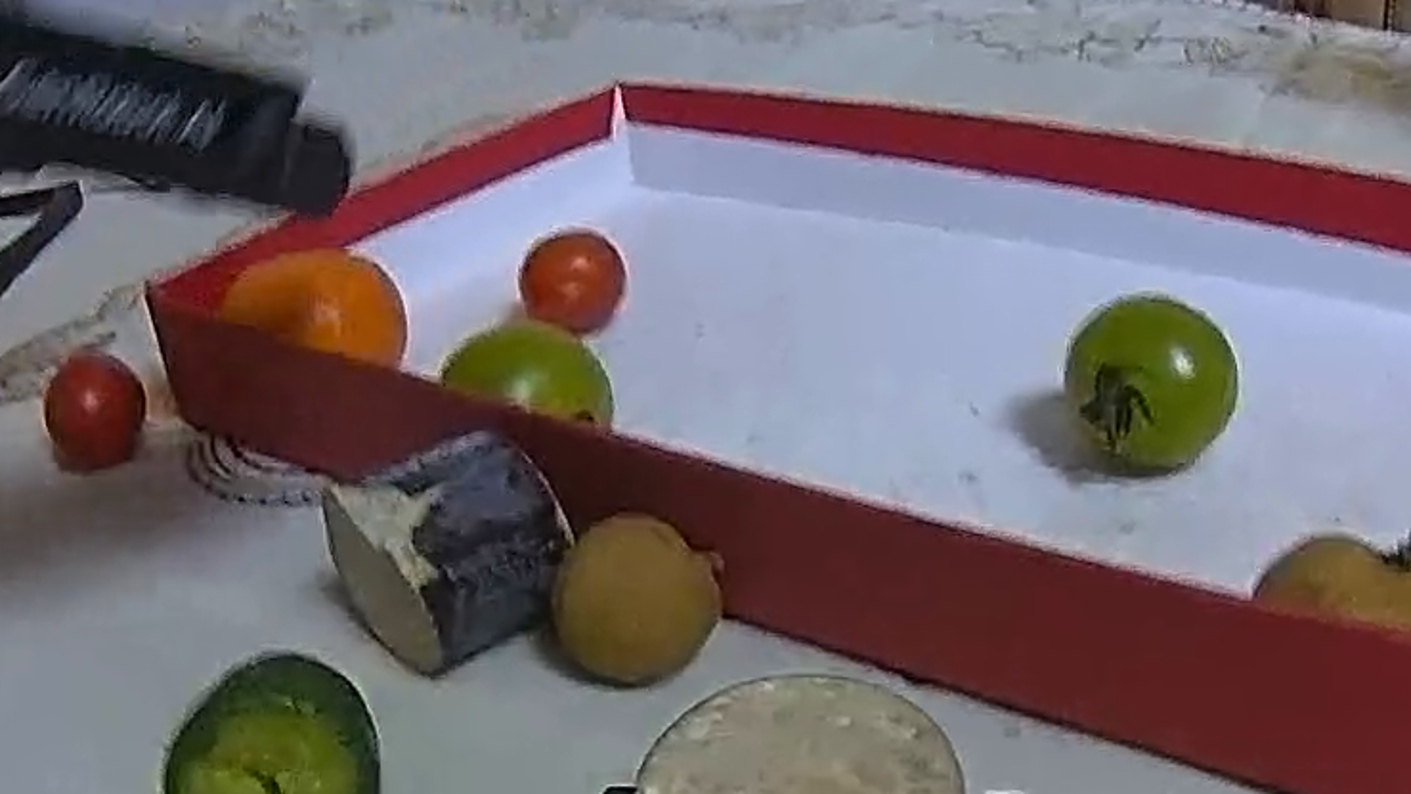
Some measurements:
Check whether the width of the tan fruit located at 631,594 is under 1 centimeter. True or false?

false

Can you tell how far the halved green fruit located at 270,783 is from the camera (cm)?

18.5

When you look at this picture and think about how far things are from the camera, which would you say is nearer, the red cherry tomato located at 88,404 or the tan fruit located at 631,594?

tan fruit

